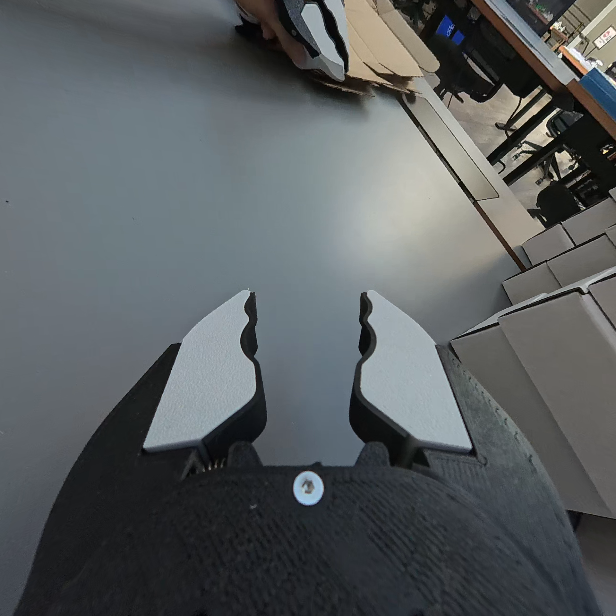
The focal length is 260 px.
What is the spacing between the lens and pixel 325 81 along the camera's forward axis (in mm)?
363

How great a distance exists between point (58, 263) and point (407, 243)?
304 mm

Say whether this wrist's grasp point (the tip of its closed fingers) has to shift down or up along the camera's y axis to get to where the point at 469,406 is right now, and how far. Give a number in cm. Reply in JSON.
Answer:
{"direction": "down", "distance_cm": 3.4}

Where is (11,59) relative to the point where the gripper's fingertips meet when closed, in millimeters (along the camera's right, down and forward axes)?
(-220, -176, 47)

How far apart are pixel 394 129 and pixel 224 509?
504mm

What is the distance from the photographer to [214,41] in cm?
30.5

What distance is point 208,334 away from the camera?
96 mm

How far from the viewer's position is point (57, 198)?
6.51 inches

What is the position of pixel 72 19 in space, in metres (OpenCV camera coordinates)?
(-0.210, -0.258, 0.231)

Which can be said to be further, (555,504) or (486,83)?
(486,83)

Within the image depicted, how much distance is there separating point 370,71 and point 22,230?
498 millimetres

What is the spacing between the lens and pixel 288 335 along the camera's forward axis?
0.192 m

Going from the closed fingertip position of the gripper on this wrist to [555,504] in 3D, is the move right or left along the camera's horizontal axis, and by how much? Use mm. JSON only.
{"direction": "right", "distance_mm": 49}

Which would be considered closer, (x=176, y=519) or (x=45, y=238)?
(x=176, y=519)

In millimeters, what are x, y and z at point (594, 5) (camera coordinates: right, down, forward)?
(5274, -5564, 4760)

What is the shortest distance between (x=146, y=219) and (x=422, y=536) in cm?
21.9

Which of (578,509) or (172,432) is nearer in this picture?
(172,432)

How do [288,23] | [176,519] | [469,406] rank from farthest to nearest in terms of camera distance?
[288,23], [469,406], [176,519]

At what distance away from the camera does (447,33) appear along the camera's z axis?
79.38 inches

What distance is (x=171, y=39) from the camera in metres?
0.275

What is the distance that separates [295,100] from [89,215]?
0.284m

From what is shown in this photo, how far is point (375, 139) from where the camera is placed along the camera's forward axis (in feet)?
1.213

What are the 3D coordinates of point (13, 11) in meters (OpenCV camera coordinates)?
(-0.238, -0.240, 0.209)

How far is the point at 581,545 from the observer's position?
21.1 cm

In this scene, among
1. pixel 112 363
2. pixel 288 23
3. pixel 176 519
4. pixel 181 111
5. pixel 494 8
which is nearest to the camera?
pixel 176 519

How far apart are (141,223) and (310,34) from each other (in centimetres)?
29.7

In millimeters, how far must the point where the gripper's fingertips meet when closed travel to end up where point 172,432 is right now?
96
